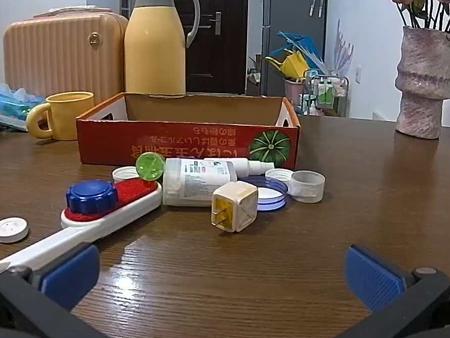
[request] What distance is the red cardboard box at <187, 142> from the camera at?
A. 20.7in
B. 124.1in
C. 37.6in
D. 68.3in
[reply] A
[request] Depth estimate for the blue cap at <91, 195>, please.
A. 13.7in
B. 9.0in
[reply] A
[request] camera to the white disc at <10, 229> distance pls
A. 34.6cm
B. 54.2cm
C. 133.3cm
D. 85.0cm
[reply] A
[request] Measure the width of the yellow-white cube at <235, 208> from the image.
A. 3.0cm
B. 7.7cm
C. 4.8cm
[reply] C
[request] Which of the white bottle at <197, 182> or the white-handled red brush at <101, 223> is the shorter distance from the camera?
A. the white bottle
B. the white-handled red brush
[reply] B
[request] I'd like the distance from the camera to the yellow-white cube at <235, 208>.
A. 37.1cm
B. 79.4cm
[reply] A
